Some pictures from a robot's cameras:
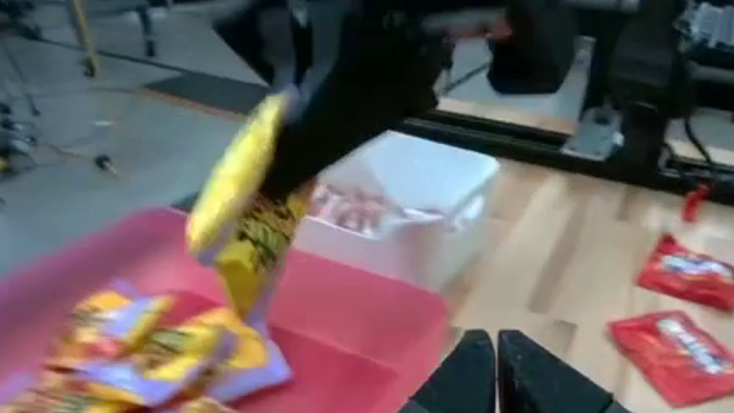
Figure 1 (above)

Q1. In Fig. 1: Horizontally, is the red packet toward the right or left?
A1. right

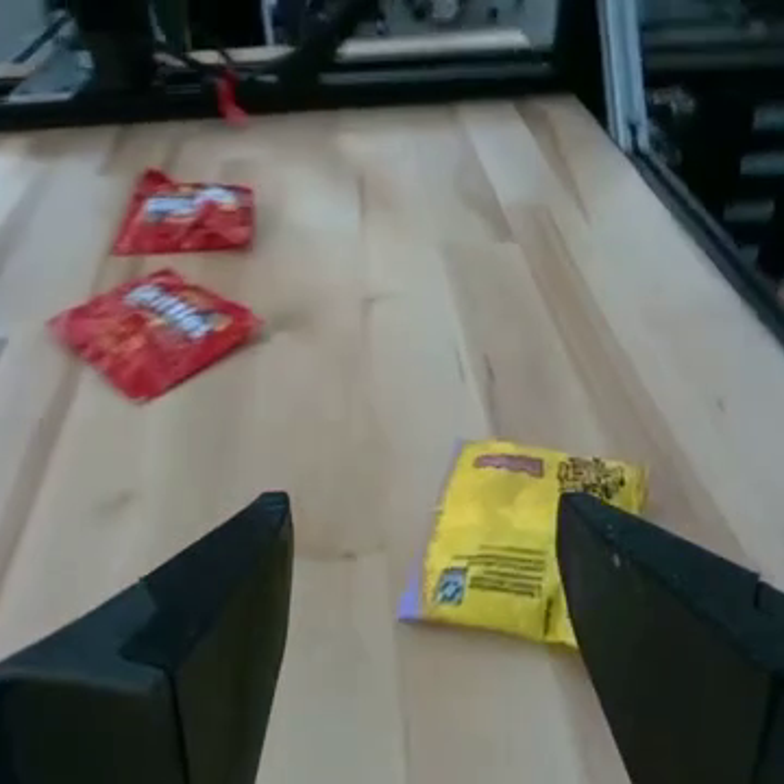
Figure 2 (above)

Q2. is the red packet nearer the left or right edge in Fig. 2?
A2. left

